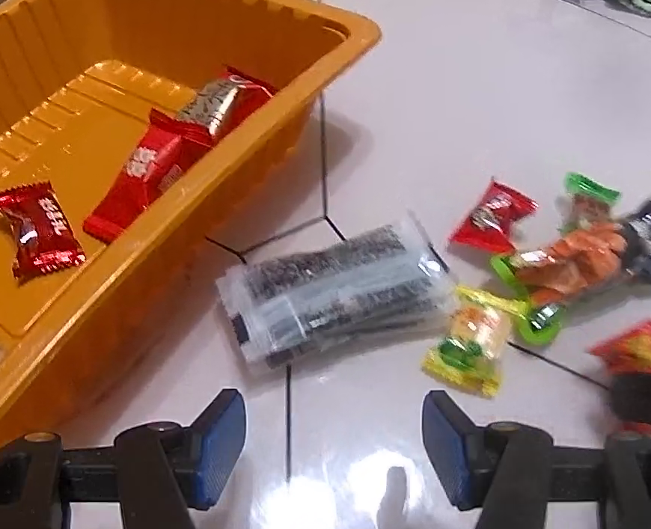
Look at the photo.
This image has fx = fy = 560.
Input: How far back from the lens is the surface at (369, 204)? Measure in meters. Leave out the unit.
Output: 0.270
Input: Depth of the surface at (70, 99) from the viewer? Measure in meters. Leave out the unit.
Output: 0.309
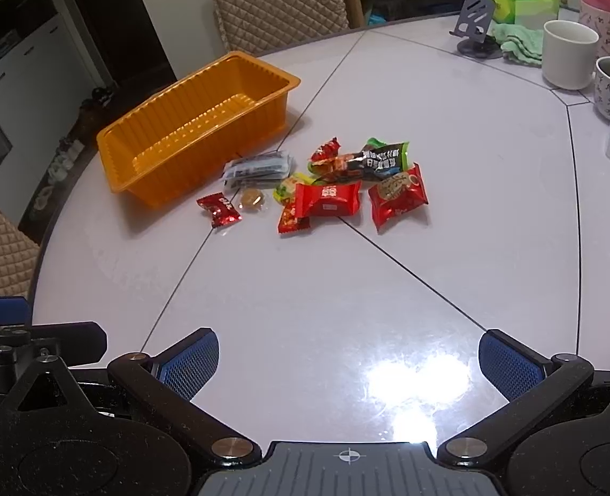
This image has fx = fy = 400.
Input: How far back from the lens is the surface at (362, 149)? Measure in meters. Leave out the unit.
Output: 0.445
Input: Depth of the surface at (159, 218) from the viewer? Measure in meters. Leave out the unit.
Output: 0.489
